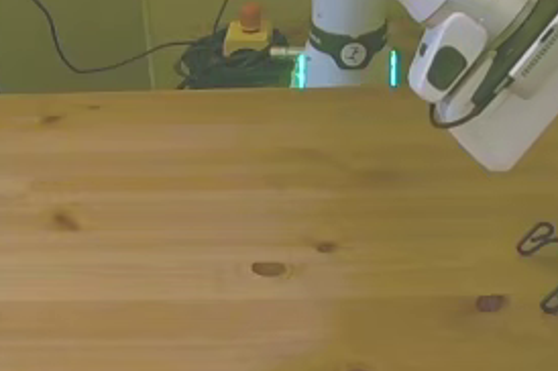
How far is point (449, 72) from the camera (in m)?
0.588
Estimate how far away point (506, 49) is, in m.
0.588
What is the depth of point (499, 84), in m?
0.603
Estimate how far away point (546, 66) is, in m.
0.594
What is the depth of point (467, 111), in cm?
60.7
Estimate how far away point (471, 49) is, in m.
0.578
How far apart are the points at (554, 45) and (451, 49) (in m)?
0.079
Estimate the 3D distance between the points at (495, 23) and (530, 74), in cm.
5.7
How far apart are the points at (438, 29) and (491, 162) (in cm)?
11.1
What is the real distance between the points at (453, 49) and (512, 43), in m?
0.043
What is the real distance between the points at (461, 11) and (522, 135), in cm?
11.1
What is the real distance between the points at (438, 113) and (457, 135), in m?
0.022
